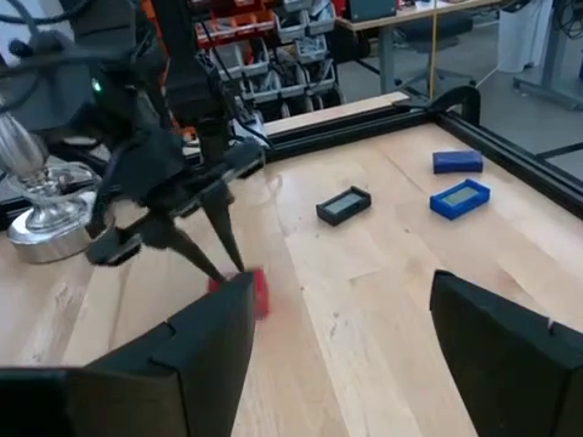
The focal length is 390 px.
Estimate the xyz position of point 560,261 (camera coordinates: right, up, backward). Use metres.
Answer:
(0.248, -0.040, -0.350)

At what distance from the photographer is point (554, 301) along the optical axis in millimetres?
317

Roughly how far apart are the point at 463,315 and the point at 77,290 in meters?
0.461

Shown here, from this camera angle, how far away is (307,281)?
0.393 m

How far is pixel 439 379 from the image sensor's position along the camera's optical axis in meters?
0.282

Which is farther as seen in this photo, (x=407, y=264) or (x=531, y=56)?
(x=531, y=56)

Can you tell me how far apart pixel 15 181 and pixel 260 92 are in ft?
5.667

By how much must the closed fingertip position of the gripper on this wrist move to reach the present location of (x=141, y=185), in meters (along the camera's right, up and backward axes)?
(-0.134, 0.046, -0.210)

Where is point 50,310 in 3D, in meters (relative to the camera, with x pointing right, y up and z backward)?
(-0.259, -0.099, -0.427)

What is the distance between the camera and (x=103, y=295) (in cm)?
43.1

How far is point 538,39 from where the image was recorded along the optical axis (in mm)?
2861

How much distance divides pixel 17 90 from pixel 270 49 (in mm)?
1922

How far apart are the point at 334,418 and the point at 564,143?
2364 millimetres

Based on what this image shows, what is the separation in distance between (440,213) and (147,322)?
33.2 centimetres

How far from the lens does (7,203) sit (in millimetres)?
608

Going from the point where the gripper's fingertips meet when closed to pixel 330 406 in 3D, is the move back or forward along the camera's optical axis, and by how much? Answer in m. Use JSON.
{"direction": "forward", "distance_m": 0.173}

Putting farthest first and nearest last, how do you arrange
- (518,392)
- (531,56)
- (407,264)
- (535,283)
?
(531,56) → (407,264) → (535,283) → (518,392)

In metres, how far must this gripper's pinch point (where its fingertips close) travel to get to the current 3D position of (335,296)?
0.266

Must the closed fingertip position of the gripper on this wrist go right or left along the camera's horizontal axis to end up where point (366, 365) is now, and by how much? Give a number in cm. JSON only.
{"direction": "right", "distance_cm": 4.4}

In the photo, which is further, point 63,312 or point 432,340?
point 63,312

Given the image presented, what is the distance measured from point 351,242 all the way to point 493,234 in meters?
0.147

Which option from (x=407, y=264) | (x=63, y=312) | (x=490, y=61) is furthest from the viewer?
(x=490, y=61)

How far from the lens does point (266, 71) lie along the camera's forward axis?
205.8 centimetres

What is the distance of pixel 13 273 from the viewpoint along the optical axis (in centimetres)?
49.7

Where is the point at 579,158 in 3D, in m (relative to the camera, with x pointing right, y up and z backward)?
(1.469, 0.306, -1.928)

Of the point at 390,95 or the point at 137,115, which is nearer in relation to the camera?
the point at 137,115

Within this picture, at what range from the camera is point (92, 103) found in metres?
0.289
